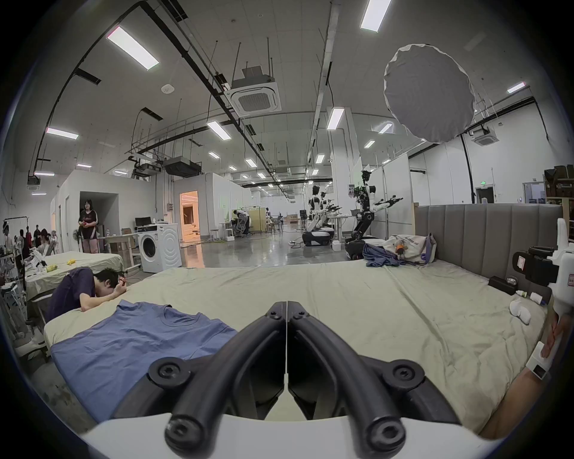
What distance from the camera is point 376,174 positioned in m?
3.57

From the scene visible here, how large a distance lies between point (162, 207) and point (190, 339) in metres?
8.00

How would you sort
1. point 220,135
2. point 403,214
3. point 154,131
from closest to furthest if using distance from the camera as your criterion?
1. point 403,214
2. point 220,135
3. point 154,131

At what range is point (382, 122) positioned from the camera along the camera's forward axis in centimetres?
594.4

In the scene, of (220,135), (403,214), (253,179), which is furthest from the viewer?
(253,179)

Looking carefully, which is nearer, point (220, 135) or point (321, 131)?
point (220, 135)

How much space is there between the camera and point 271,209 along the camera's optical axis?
8.19 metres

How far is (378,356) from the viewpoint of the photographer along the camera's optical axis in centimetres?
28.6

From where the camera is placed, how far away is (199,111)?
15.467 ft

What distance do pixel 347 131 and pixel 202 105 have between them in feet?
18.53

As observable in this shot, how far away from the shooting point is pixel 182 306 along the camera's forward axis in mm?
570

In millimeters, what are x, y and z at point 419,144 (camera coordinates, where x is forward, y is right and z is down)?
(5677, 6167, -3995)

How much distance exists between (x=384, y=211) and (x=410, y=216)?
992 millimetres

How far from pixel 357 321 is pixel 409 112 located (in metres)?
1.58

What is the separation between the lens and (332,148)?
6068mm

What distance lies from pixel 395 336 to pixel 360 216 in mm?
2634

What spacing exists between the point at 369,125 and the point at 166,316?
859.3 centimetres

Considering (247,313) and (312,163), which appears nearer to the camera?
(247,313)

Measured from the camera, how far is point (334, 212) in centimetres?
479.5

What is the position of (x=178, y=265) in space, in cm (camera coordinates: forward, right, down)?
(274.5, -205.8, 67.4)

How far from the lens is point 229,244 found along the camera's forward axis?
5.71 metres

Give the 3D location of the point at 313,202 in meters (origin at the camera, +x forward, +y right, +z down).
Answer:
(4.254, 0.678, -0.709)
